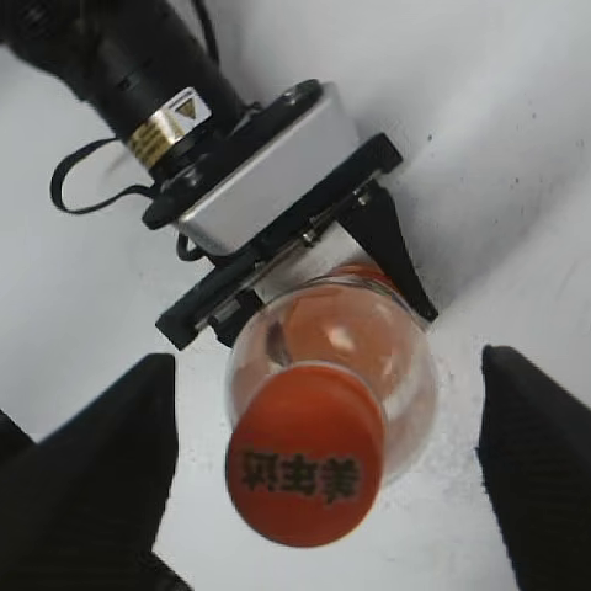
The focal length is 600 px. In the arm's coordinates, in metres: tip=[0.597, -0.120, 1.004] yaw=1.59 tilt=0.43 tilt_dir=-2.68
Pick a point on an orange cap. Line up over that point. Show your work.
Orange cap: at (304, 459)
Spot straight below the gripper: (329, 399)
Error right in the picture ≈ -0.001 m
Error up in the picture ≈ -0.005 m
Picture right, in the arm's axes = (cos(yaw), sin(yaw)) = (cos(1.59), sin(1.59)) = (-0.019, 1.000)
Picture up, in the arm's axes = (-sin(yaw), cos(yaw)) = (-1.000, -0.019)
Move = error right × picture right + error up × picture up = -0.001 × (-0.019, 1.000) + (-0.005) × (-1.000, -0.019) = (0.005, -0.001) m
Goal = tip + move = (0.597, -0.120) + (0.005, -0.001) = (0.602, -0.121) m
Length of the move = √(0.005² + (-0.001)²) = 0.005 m
Lined up before moving (within 0.02 m)? 0.005 < 0.02, so yes
